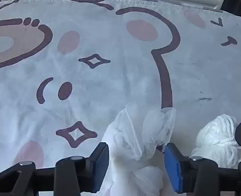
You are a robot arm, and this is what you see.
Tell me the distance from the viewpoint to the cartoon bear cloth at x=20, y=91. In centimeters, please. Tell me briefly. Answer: Roughly 23.9 cm.
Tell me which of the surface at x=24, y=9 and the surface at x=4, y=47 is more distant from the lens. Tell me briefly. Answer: Farther: the surface at x=24, y=9
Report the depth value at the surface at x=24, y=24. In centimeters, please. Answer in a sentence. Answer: The camera is 31.4 cm from the surface at x=24, y=24.
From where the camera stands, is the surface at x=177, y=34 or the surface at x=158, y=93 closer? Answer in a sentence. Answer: It's the surface at x=158, y=93.
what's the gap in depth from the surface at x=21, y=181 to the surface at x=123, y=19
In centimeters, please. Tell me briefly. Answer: 25.4 cm.
